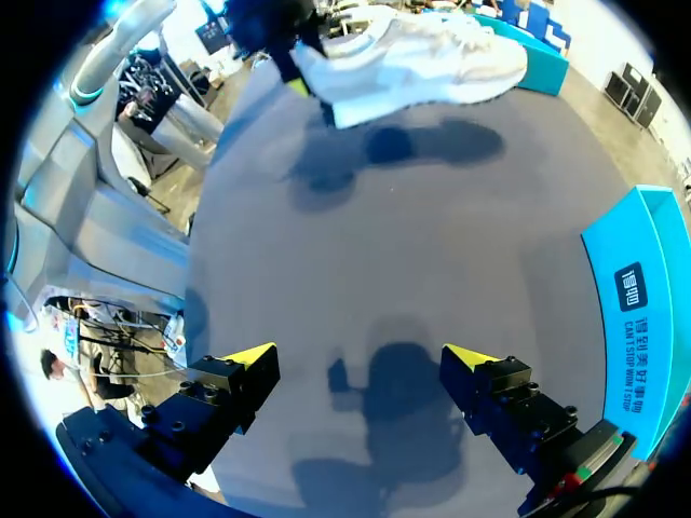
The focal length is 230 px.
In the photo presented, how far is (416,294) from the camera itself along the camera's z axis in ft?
0.80

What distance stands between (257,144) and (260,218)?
193 millimetres

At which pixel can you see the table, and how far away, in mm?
(409, 248), 261 mm

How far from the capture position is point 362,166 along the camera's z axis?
30.9 centimetres

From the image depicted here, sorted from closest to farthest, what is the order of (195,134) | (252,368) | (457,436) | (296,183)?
(252,368) < (457,436) < (296,183) < (195,134)

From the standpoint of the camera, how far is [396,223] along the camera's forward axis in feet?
0.89

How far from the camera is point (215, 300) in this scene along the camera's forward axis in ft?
0.94

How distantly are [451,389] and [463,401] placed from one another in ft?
0.05

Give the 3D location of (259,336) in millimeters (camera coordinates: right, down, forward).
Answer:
(-128, 90, 259)

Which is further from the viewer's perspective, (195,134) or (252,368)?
(195,134)

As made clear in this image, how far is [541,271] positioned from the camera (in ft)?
0.73

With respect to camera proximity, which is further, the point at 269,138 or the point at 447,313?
the point at 269,138

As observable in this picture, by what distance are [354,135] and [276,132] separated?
0.559 feet

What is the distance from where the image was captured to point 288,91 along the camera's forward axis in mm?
432

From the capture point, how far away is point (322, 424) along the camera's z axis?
0.706 feet

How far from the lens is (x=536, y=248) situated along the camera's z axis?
0.759 ft

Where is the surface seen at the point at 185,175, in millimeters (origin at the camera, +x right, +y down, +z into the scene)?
(-1784, -919, 1665)

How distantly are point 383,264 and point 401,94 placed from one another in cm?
20.2
